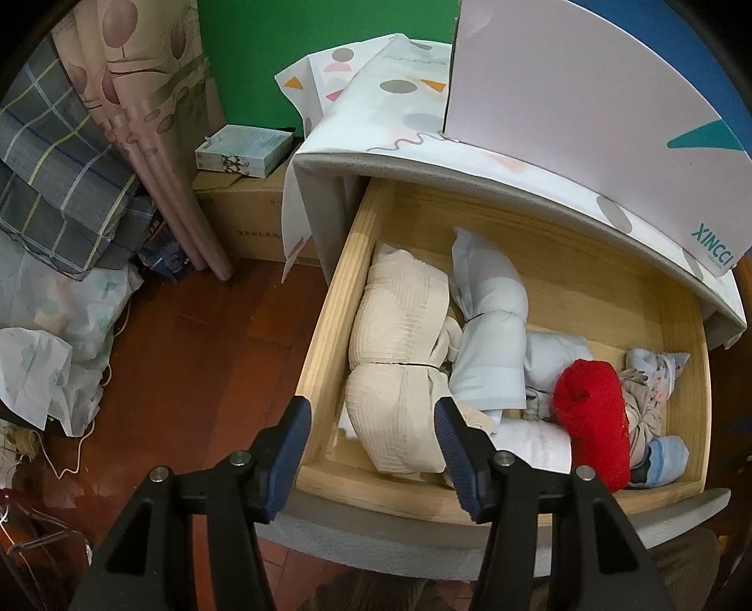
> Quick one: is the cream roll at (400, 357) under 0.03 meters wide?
No.
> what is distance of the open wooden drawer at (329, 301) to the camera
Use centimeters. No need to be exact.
I'd estimate 17 centimeters.
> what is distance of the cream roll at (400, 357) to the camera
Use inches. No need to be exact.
The camera is 7 inches from the cream roll at (400, 357).
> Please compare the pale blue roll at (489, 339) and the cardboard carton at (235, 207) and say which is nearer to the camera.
Should be the pale blue roll.
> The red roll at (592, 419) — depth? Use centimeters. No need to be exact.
It's 13 centimeters away.
